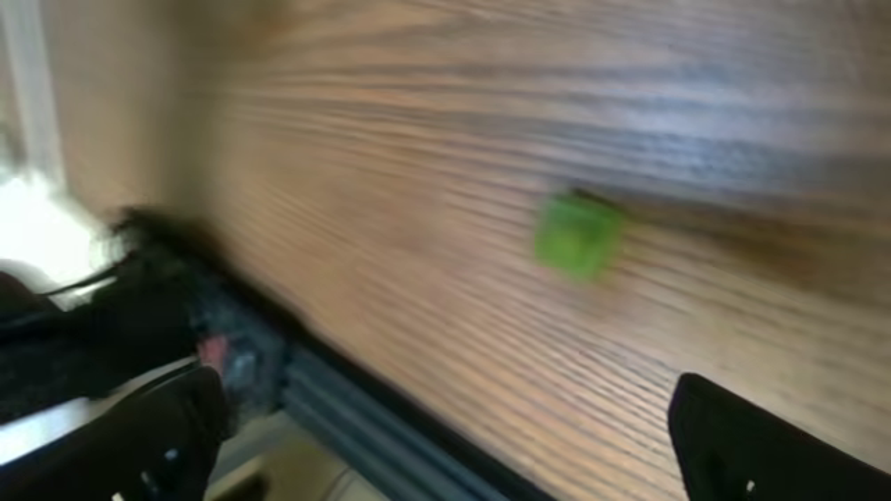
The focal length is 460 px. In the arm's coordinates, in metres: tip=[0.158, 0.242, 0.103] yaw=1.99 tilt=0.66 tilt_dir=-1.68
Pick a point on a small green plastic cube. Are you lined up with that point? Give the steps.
Small green plastic cube: pixel (579, 227)
Spot straight below the gripper: (601, 289)
Gap right in the picture ~ -0.007 m
Gap up in the picture ~ 0.027 m
Picture right, in the arm's axes = (cos(yaw), sin(yaw)) = (cos(1.99), sin(1.99)) = (-0.407, 0.913)
Picture up, in the arm's axes = (-sin(yaw), cos(yaw)) = (-0.913, -0.407)
Move = gap right * picture right + gap up * picture up = -0.007 * (-0.407, 0.913) + 0.027 * (-0.913, -0.407) = (-0.022, -0.017) m
New position = tip + move = (0.158, 0.242) + (-0.022, -0.017) = (0.136, 0.225) m
Length of the move = sqrt((-0.022)**2 + (-0.017)**2) = 0.028 m
Lined up (within 0.02 m)? 0.028 >= 0.02, so no
